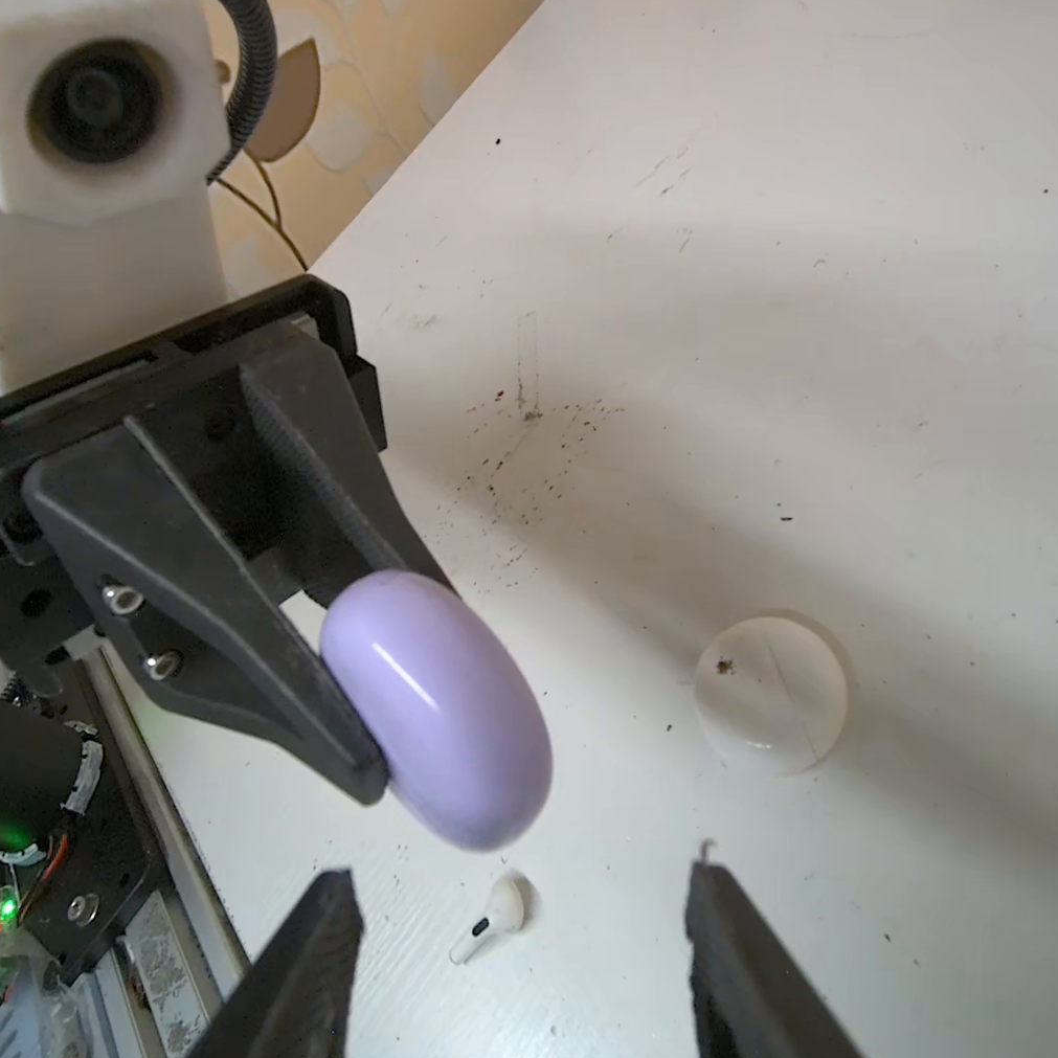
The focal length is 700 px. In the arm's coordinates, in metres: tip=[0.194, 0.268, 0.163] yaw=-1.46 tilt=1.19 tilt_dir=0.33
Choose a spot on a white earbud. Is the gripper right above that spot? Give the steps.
White earbud: pixel (504, 910)
Where the gripper would land: (762, 1023)
Error right in the image ≈ -0.082 m
Error up in the image ≈ 0.033 m
Image right, in the arm's axes = (cos(yaw), sin(yaw)) = (cos(-1.46), sin(-1.46)) = (0.111, -0.994)
Image up, in the arm's axes = (-sin(yaw), cos(yaw)) = (0.994, 0.111)
Move = error right × image right + error up × image up = -0.082 × (0.111, -0.994) + 0.033 × (0.994, 0.111) = (0.024, 0.085) m
Target = tip + move = (0.194, 0.268) + (0.024, 0.085) = (0.218, 0.353) m
Distance to move = √(0.024² + 0.085²) = 0.088 m
Lined up (within 0.02 m)? 0.088 ≥ 0.02, so no
